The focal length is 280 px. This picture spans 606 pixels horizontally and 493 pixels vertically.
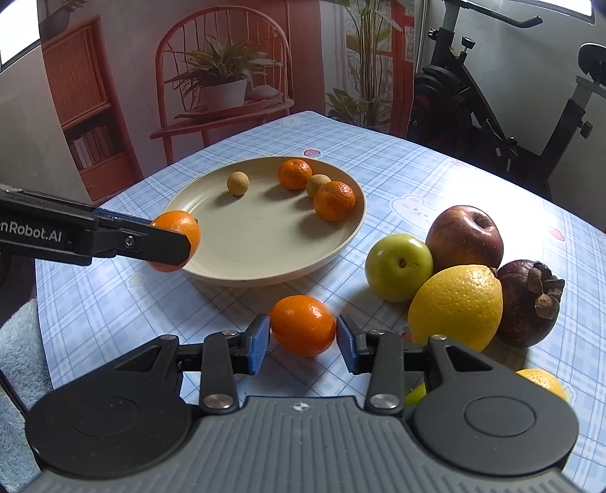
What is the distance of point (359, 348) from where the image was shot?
0.10m

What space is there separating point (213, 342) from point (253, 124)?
0.86 meters

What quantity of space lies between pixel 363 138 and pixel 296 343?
39.2cm

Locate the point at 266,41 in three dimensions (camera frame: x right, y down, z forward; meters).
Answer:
(-0.104, -0.616, 0.666)

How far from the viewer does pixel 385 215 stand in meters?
0.27

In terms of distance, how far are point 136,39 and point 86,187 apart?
483mm

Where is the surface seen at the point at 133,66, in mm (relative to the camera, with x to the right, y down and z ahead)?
(-466, -511, 557)

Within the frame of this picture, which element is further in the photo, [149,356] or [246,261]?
[246,261]

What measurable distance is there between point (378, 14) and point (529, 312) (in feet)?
3.35

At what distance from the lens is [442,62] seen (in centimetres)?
82.0

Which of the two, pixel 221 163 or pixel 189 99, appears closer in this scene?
pixel 221 163

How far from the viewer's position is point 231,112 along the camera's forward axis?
774 mm

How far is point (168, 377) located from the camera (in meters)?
0.07

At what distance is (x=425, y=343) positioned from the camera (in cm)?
14.0

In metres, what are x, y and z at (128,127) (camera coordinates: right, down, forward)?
(-0.506, -0.361, 0.662)

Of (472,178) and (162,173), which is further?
(162,173)

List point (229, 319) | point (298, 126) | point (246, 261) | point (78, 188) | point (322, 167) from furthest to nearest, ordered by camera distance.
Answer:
point (78, 188) → point (298, 126) → point (322, 167) → point (246, 261) → point (229, 319)

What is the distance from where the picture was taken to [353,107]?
0.90m

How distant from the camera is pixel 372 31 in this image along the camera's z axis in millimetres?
731

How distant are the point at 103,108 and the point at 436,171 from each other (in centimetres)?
84.0

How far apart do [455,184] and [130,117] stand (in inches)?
32.49

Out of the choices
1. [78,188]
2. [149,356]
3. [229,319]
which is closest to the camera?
[149,356]

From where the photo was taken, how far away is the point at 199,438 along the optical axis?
1.71 inches
